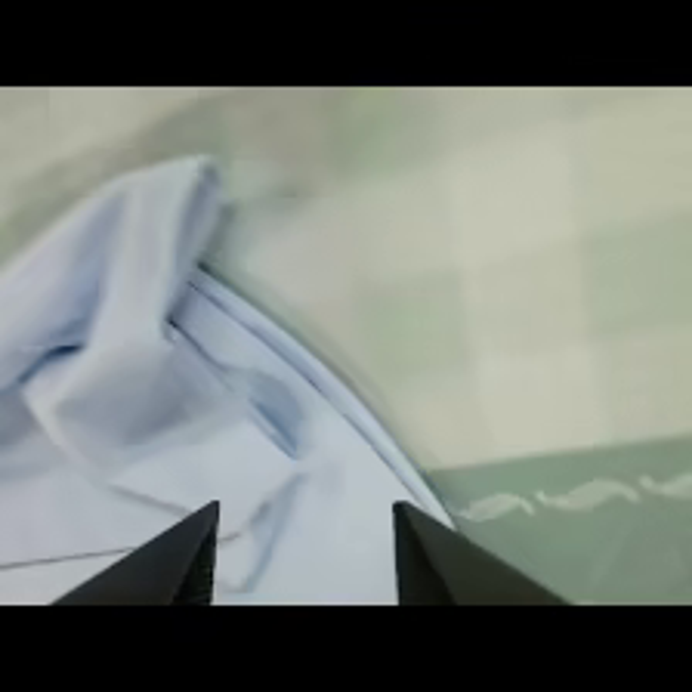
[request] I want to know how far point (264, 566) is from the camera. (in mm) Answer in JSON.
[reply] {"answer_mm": 330}
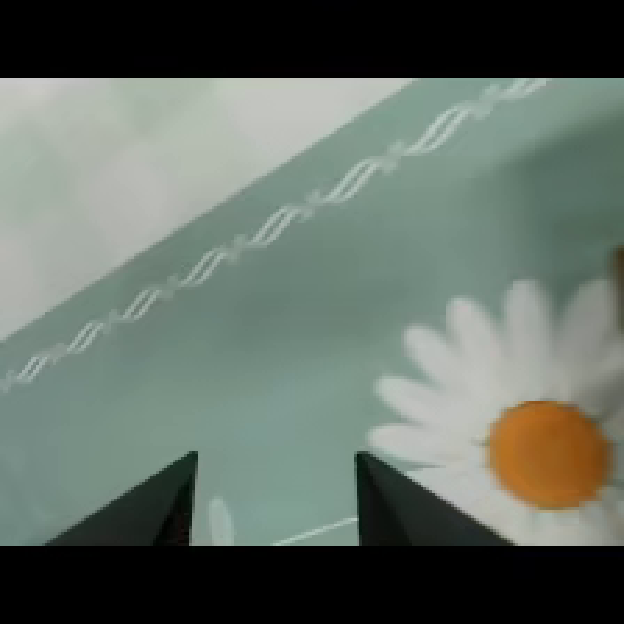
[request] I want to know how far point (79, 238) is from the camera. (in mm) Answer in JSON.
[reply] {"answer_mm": 290}
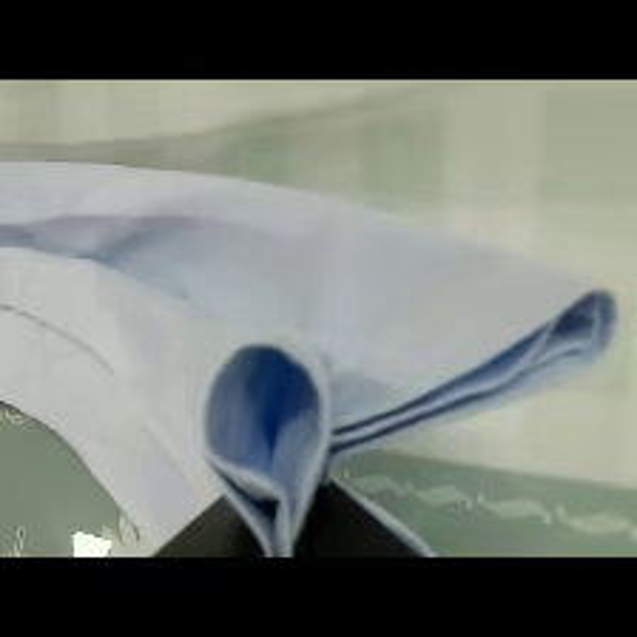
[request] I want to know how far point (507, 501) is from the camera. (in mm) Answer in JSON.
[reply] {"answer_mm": 309}
